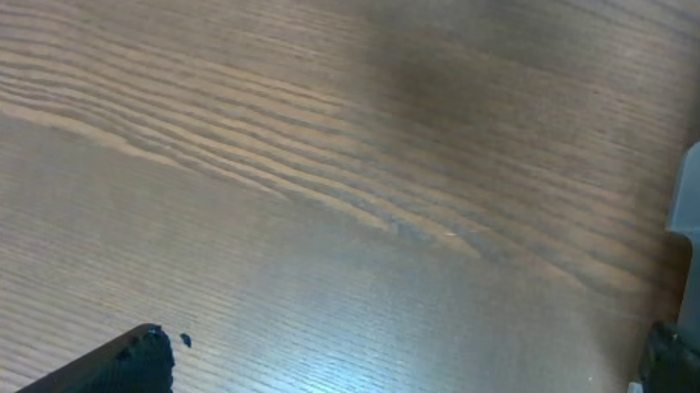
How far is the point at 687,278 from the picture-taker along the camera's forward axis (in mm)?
317

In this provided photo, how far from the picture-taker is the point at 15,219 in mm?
376

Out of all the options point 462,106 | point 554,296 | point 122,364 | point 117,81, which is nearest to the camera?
point 122,364

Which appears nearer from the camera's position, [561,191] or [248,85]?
[561,191]

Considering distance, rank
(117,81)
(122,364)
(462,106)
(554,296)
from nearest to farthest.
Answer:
(122,364) → (554,296) → (462,106) → (117,81)

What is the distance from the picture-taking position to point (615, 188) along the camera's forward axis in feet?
1.081

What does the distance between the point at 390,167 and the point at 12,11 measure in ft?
1.054

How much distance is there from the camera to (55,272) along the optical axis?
36.7 centimetres

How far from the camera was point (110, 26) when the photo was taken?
38.9cm

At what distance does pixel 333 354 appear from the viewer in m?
0.337

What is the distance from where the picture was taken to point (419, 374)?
12.96 inches

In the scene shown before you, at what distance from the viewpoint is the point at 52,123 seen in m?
0.383

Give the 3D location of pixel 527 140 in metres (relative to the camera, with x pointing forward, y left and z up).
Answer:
(0.341, -0.127, 0.040)

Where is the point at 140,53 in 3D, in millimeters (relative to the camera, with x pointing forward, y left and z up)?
(383, 158, 109)

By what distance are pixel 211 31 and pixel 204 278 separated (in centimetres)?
18.4

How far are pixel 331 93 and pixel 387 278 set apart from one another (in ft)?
0.457

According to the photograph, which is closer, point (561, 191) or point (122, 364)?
point (122, 364)

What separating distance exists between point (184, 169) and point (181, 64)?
0.081m

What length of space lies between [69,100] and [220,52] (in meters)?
0.119

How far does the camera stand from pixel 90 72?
1.265 feet

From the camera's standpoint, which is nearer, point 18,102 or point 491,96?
point 491,96

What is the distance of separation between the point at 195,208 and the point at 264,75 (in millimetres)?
109

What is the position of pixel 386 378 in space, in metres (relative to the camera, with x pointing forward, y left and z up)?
(0.331, -0.025, -0.120)
